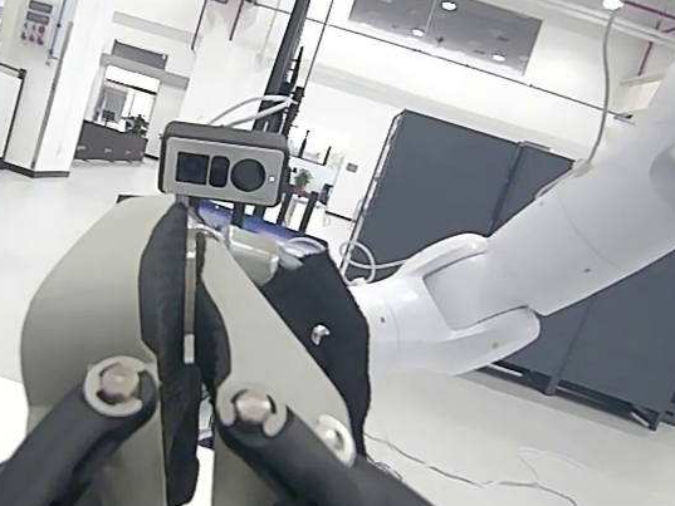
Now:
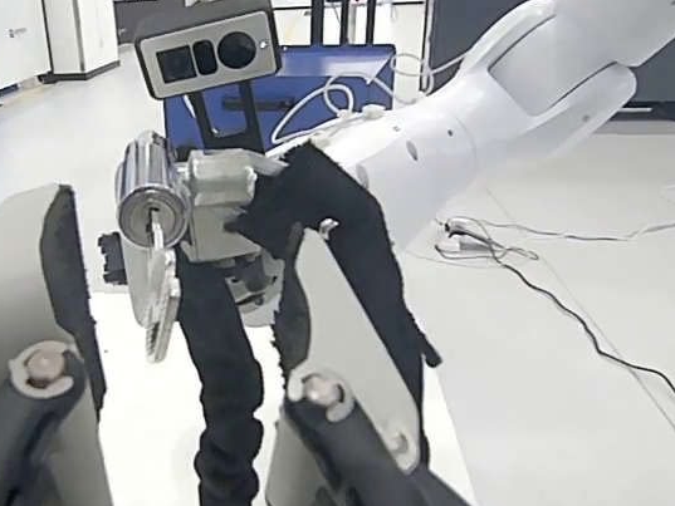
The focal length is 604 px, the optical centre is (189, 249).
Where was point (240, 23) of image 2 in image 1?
[259, 153]
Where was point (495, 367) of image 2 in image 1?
out of view
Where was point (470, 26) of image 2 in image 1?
[389, 252]
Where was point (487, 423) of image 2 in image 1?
out of view
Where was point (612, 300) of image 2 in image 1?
out of view
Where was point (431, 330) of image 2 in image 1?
out of view
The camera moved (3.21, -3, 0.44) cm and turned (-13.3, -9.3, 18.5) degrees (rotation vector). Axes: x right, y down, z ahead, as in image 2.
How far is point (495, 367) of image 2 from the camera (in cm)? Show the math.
Match in image 1: out of view, so can't triangulate
Depth by eye ~ 160.5 cm
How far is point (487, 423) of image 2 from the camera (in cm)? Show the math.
Match in image 1: out of view, so can't triangulate
Depth by eye ~ 140.7 cm
